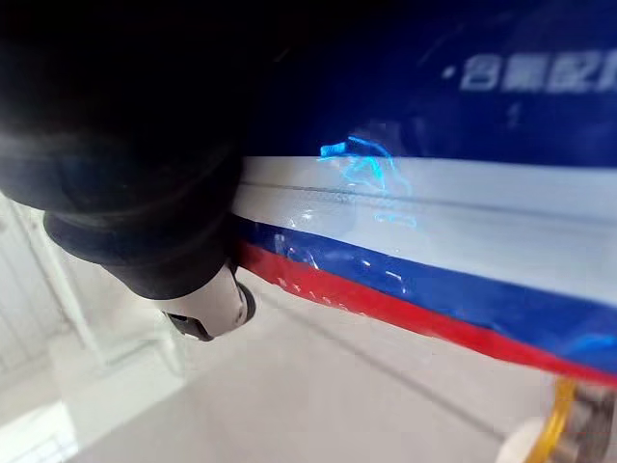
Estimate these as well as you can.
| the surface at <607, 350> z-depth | 3.8 centimetres |
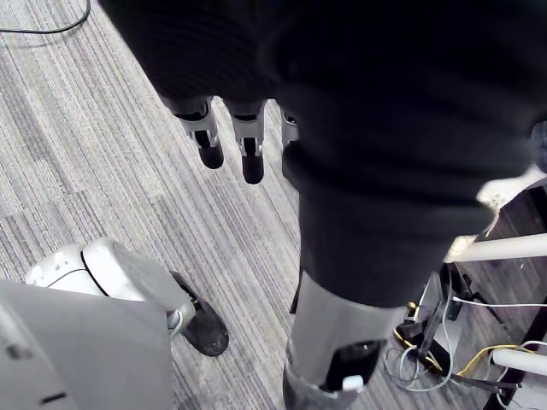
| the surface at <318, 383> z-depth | 7.5 centimetres |
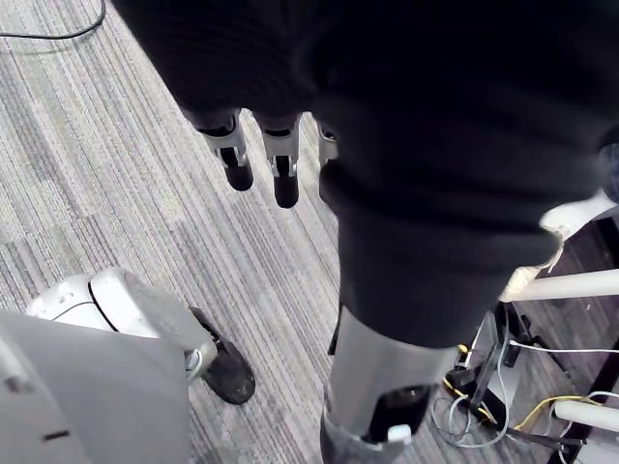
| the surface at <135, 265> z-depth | 47.9 centimetres |
